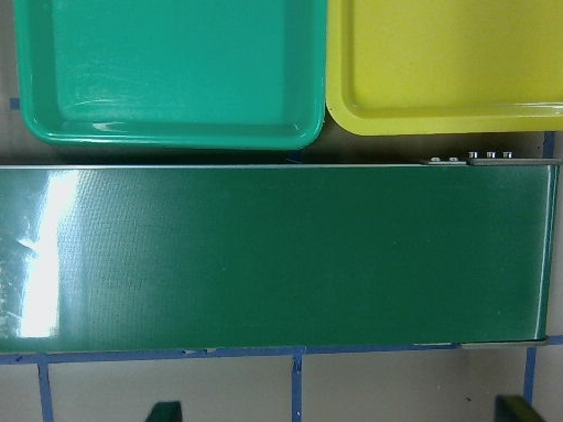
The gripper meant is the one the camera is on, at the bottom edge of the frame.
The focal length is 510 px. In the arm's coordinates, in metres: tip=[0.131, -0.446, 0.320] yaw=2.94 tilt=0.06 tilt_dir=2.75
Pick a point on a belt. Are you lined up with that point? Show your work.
Belt: at (246, 252)
Going straight down, the gripper lands at: (296, 260)
Offset right in the picture ≈ -0.039 m
Offset up in the picture ≈ 0.007 m
Picture right, in the arm's axes = (cos(yaw), sin(yaw)) = (cos(2.94), sin(2.94)) = (-0.980, 0.200)
Picture up, in the arm's axes = (-sin(yaw), cos(yaw)) = (-0.200, -0.980)
Move = offset right × picture right + offset up × picture up = -0.039 × (-0.980, 0.200) + 0.007 × (-0.200, -0.980) = (0.037, -0.015) m
New position = tip + move = (0.131, -0.446) + (0.037, -0.015) = (0.168, -0.461) m
Distance to move = √(0.037² + (-0.015)²) = 0.040 m
Lined up (within 0.02 m)? 0.040 ≥ 0.02, so no
